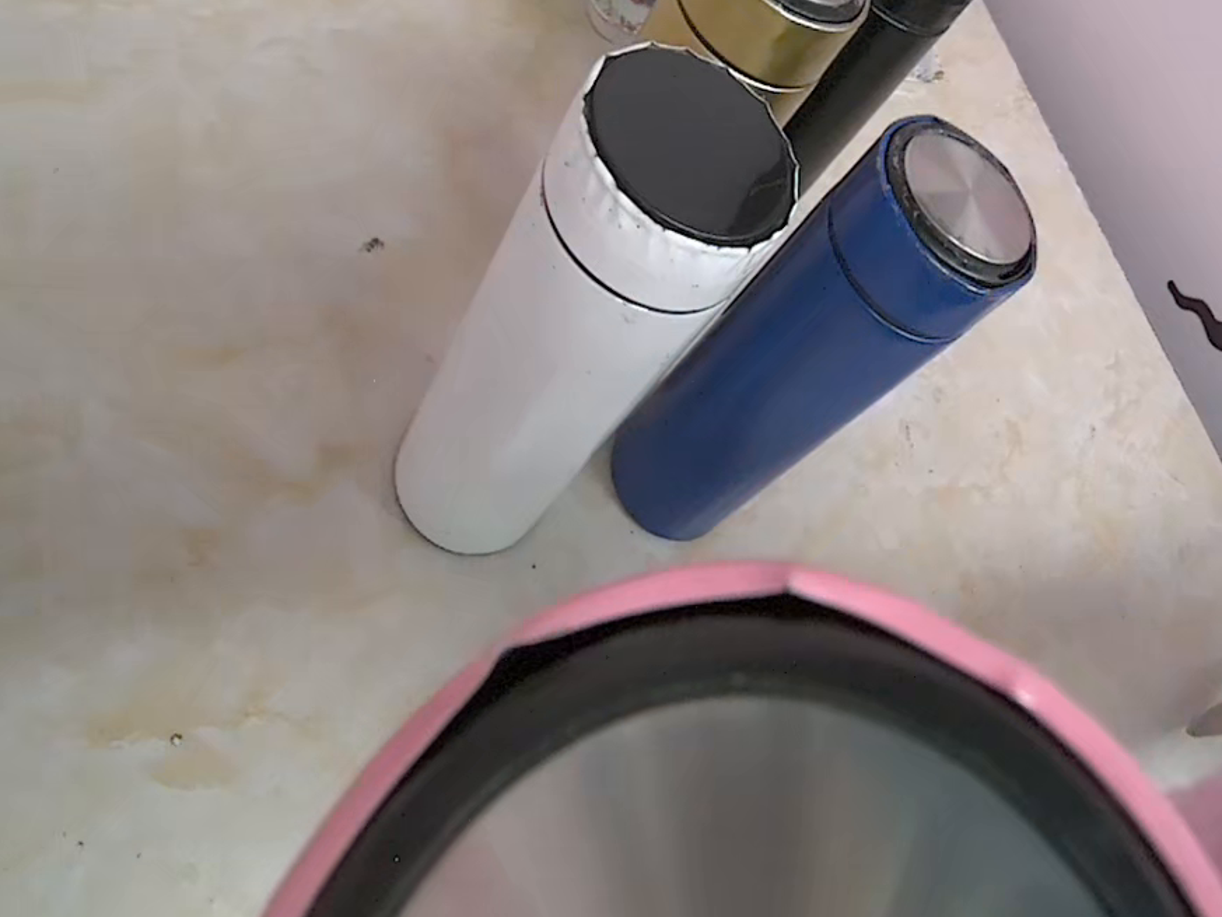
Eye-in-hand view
the dark lid near column 690, row 144 grasp width: 60 millimeters.
the dark lid near column 690, row 144 z-depth: 241 millimeters.
